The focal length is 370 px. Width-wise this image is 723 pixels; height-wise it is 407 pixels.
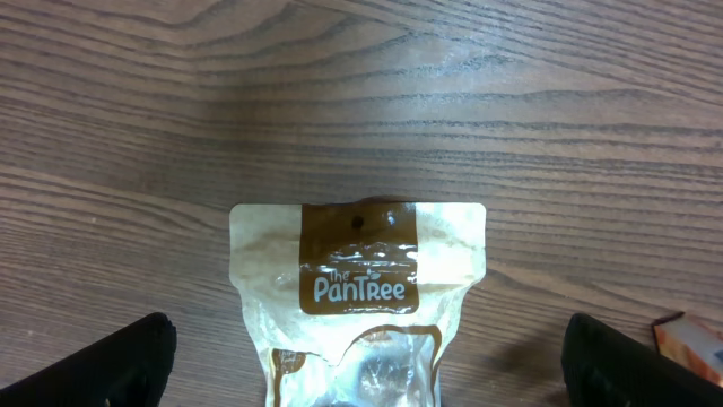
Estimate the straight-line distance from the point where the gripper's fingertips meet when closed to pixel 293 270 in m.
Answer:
0.127

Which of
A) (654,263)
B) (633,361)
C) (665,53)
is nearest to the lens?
(633,361)

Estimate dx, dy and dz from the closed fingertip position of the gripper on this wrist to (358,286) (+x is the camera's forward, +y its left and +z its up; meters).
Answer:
(0.119, 0.002, -0.014)

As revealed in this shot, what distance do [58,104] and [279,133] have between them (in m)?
0.127

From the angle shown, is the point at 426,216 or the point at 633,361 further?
the point at 426,216

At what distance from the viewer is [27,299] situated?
0.245 m

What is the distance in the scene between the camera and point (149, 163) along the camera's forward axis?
0.217 meters

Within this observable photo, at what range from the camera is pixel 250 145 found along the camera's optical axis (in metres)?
0.214

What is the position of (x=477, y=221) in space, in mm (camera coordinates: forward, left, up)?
(226, -70, -10)

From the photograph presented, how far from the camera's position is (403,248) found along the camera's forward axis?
8.51 inches

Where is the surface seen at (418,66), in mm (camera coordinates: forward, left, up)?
(202, -30, 76)

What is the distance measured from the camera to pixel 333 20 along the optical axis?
0.640 ft

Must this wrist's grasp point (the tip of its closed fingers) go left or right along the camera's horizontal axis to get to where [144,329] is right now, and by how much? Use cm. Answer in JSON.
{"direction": "left", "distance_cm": 4.9}

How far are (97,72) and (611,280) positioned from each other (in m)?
0.340

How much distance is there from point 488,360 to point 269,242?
17.6 cm

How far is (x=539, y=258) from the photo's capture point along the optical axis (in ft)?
0.779

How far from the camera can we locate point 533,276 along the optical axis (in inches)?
9.50

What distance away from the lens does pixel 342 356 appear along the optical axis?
0.780 ft

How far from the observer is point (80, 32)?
196mm

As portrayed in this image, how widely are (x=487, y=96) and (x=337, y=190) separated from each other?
4.01 inches

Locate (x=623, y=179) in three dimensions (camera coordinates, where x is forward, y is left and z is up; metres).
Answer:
(0.222, -0.158, 0.015)

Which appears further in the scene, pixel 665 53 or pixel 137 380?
pixel 665 53

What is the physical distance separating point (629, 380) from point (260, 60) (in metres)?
0.204

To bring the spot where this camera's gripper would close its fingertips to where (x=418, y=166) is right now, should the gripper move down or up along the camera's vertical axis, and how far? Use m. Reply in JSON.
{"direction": "up", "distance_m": 0.056}

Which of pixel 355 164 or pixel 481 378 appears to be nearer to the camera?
pixel 355 164

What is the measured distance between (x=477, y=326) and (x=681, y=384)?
19.9 centimetres

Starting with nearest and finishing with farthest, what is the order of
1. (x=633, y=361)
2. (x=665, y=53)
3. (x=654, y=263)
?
(x=633, y=361)
(x=665, y=53)
(x=654, y=263)
